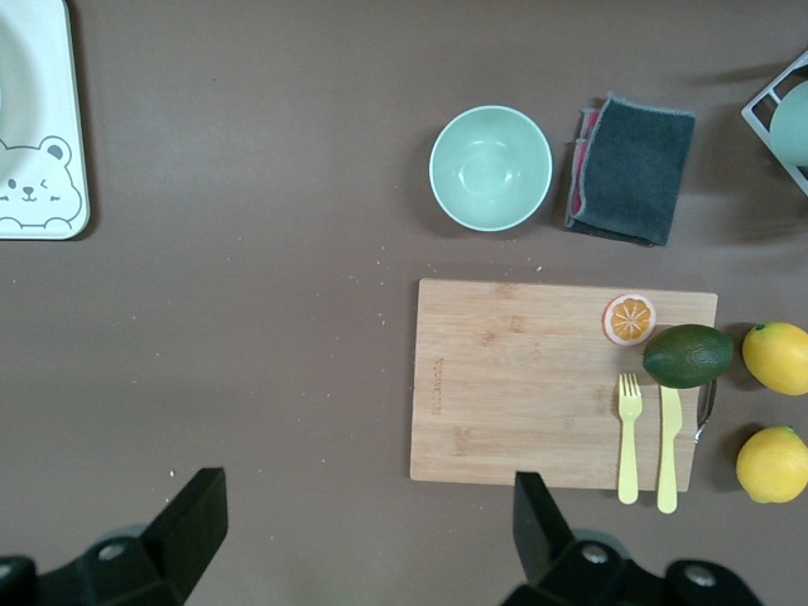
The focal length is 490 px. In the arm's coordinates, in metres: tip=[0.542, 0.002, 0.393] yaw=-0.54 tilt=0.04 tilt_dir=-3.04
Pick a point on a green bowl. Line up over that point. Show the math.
Green bowl: pixel (493, 160)
Spot straight below the gripper: (404, 309)
Error right in the image ~ 0.094 m
Error up in the image ~ 0.160 m
Image right, in the arm's axes = (cos(yaw), sin(yaw)) = (cos(-0.54), sin(-0.54)) = (0.858, -0.514)
Image up, in the arm's axes = (-sin(yaw), cos(yaw)) = (0.514, 0.858)
Move = error right * image right + error up * image up = 0.094 * (0.858, -0.514) + 0.160 * (0.514, 0.858) = (0.163, 0.089) m
New position = tip + move = (0.542, 0.002) + (0.163, 0.089) = (0.705, 0.091) m
Length of the move = sqrt(0.163**2 + 0.089**2) = 0.186 m
Lined up before moving (within 0.02 m)? 0.186 >= 0.02, so no
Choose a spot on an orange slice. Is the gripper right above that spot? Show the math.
Orange slice: pixel (629, 318)
Spot straight below the gripper: (404, 309)
Error right in the image ~ 0.246 m
Error up in the image ~ -0.008 m
Image right, in the arm's axes = (cos(yaw), sin(yaw)) = (cos(-0.54), sin(-0.54)) = (0.858, -0.514)
Image up, in the arm's axes = (-sin(yaw), cos(yaw)) = (0.514, 0.858)
Move = error right * image right + error up * image up = 0.246 * (0.858, -0.514) + (-0.008) * (0.514, 0.858) = (0.207, -0.133) m
New position = tip + move = (0.542, 0.002) + (0.207, -0.133) = (0.749, -0.131) m
Length of the move = sqrt(0.207**2 + (-0.133)**2) = 0.246 m
Lined up (within 0.02 m)? 0.246 >= 0.02, so no
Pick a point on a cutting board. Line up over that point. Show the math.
Cutting board: pixel (514, 392)
Spot straight below the gripper: (404, 309)
Error right in the image ~ 0.124 m
Error up in the image ~ -0.092 m
Image right, in the arm's axes = (cos(yaw), sin(yaw)) = (cos(-0.54), sin(-0.54)) = (0.858, -0.514)
Image up, in the arm's axes = (-sin(yaw), cos(yaw)) = (0.514, 0.858)
Move = error right * image right + error up * image up = 0.124 * (0.858, -0.514) + (-0.092) * (0.514, 0.858) = (0.059, -0.143) m
New position = tip + move = (0.542, 0.002) + (0.059, -0.143) = (0.601, -0.141) m
Length of the move = sqrt(0.059**2 + (-0.143)**2) = 0.155 m
Lined up before moving (within 0.02 m)? 0.155 >= 0.02, so no
